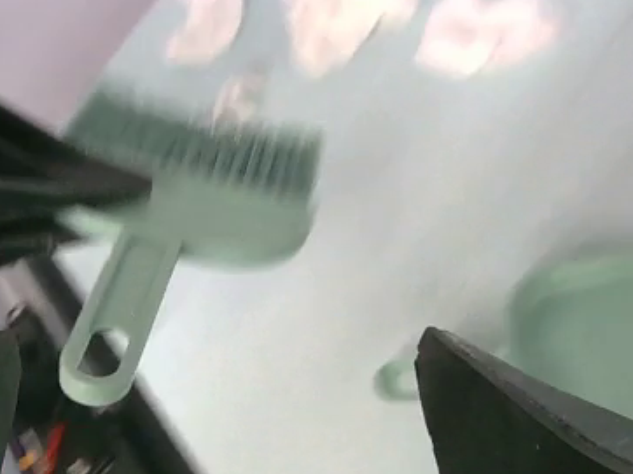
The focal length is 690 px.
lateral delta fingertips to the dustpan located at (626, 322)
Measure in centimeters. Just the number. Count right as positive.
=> +24.2
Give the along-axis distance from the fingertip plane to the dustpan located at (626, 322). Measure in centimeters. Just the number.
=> 14.8
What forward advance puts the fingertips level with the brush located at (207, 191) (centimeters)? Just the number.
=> 11.5
